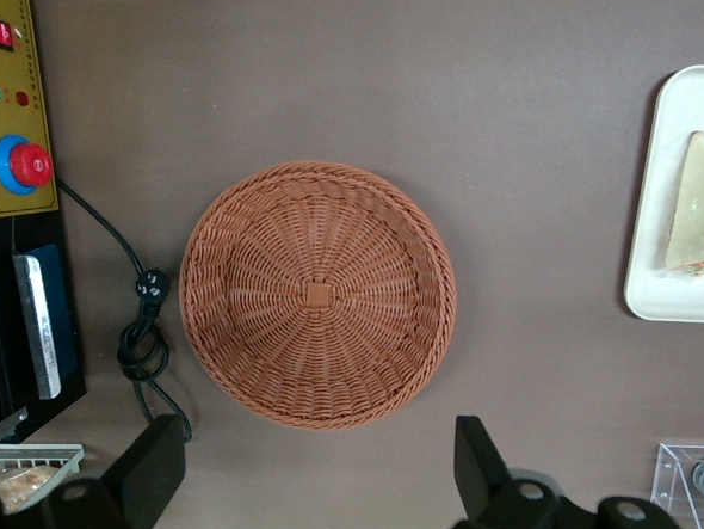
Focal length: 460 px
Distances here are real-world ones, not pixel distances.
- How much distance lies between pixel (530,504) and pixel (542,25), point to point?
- Just about 49.4 centimeters.
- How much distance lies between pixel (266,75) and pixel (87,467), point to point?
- Just about 54.8 centimeters.
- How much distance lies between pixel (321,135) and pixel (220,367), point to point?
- Just about 27.8 centimeters.
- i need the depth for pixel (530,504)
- I'd say 9.8 centimeters.
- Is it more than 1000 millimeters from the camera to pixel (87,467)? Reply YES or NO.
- NO
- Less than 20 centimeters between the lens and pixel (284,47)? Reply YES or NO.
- NO
